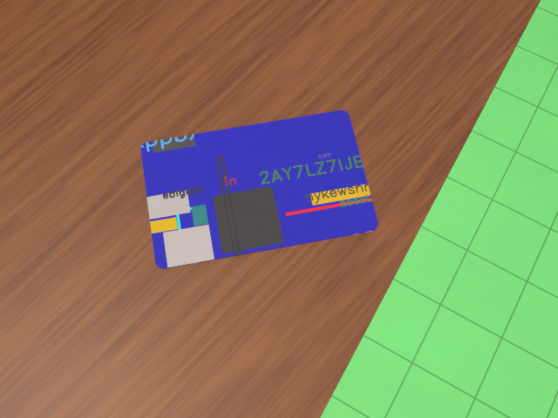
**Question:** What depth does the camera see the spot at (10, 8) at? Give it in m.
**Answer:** Approx. 0.284 m

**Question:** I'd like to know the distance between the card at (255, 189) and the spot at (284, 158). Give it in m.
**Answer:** Approx. 0.018 m

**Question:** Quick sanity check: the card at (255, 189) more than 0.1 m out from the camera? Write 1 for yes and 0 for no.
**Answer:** 1

